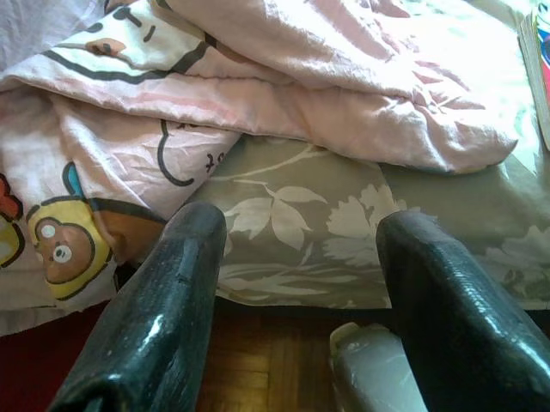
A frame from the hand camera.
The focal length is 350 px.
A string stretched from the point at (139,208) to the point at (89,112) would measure 9.1 centimetres.
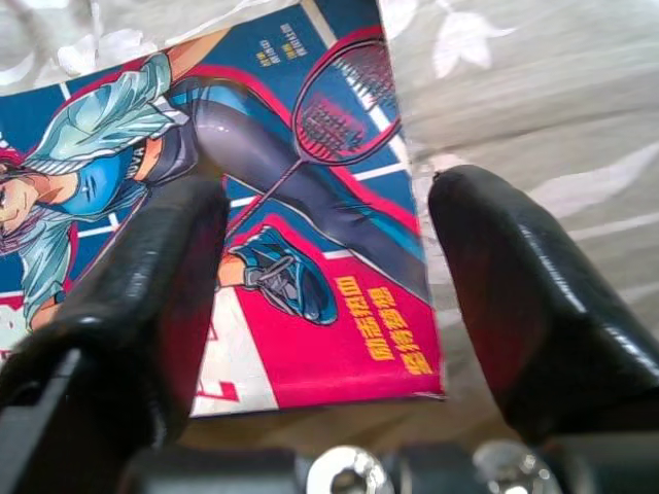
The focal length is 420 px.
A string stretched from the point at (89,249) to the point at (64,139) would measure 5.1 centimetres.
